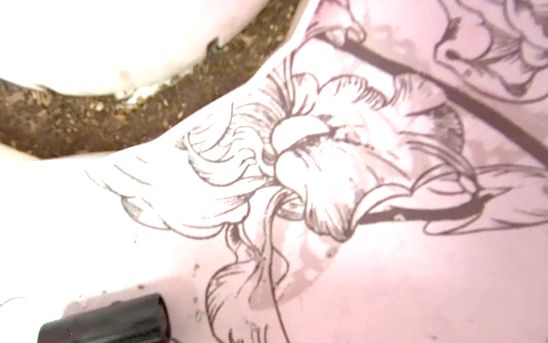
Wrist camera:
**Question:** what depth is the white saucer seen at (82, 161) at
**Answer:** 8.2 centimetres

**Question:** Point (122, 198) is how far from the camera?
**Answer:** 9.4 centimetres

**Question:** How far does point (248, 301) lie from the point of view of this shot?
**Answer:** 9.7 centimetres

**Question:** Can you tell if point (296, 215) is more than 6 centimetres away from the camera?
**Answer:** Yes

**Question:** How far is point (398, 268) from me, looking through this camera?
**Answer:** 10.4 centimetres

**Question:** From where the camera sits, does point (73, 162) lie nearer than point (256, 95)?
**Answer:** Yes

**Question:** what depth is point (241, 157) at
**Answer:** 10.0 centimetres

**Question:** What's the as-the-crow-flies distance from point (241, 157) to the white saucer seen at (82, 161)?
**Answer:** 4.3 centimetres

